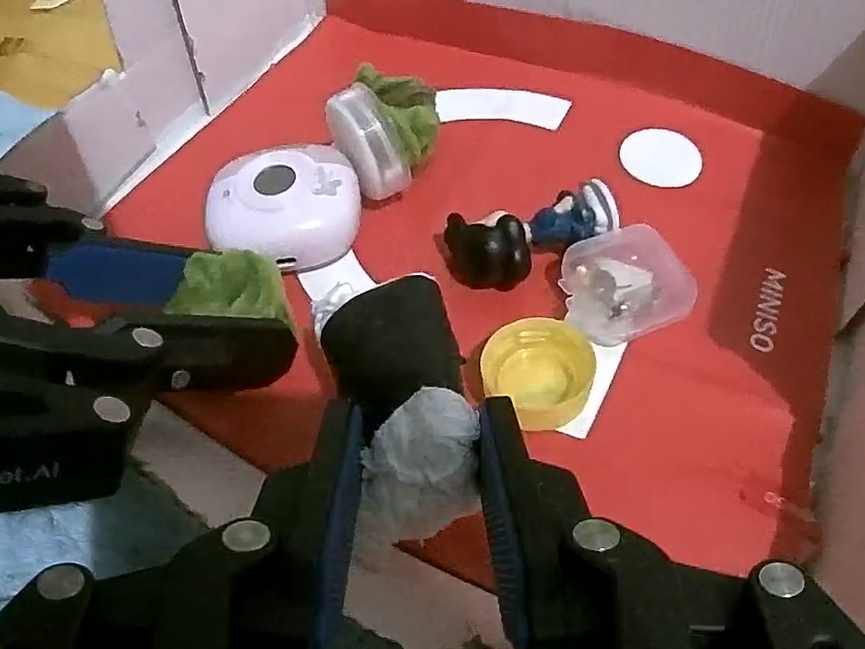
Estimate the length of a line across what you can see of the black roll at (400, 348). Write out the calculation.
Real size ≈ 2.9 cm
Endpoints: (335, 382), (450, 323)
Size in the image = √((450 - 335)² + (382 - 323)²) = 129 px
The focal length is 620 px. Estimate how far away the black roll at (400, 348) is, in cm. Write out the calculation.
Distance from the camera = focal length × real size / size in the image = 620 × 2.9 / 129 = 13.9 cm
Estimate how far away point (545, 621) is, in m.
0.065
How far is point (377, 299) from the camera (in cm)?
13.7
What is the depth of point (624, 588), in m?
0.064
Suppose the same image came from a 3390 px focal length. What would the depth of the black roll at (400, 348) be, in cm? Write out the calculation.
Distance from the camera = focal length × real size / size in the image = 3390 × 2.9 / 129 = 76.2 cm
